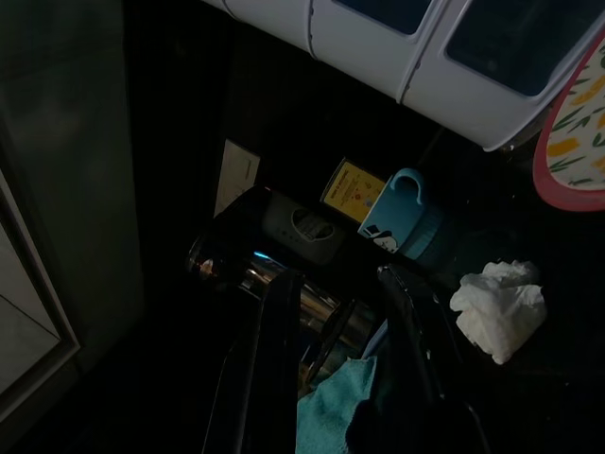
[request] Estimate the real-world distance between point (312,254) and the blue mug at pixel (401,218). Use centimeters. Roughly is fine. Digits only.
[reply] 17
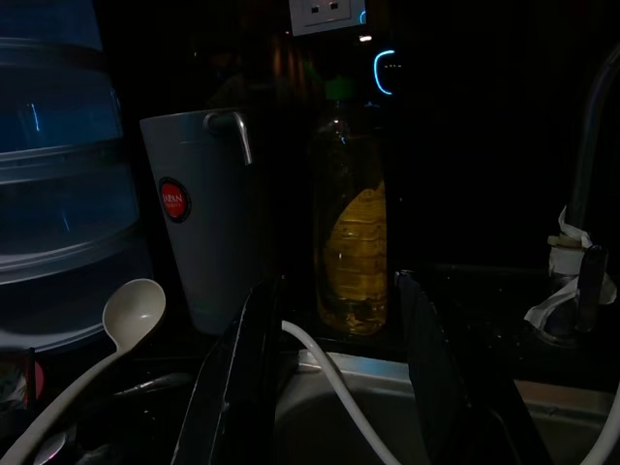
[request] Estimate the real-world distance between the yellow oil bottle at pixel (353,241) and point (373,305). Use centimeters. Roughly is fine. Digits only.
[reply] 7
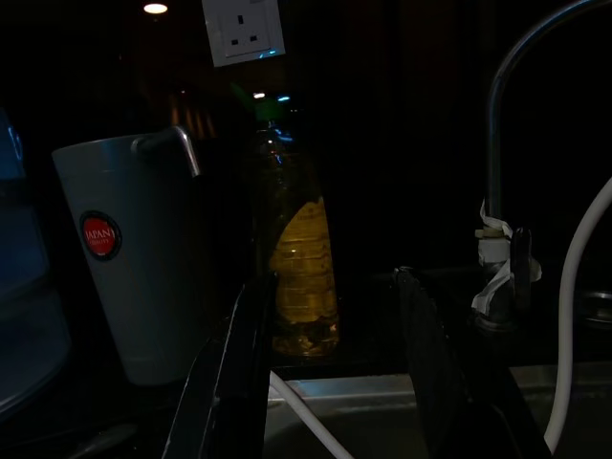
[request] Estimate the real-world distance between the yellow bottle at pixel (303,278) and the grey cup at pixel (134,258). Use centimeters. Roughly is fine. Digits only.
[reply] 17
